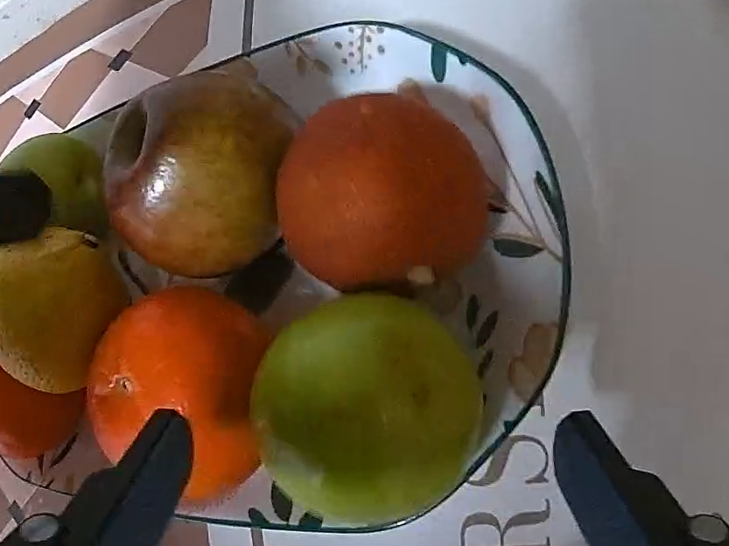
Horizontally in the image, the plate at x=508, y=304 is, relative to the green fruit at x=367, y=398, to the right.
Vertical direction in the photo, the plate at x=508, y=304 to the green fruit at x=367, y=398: down.
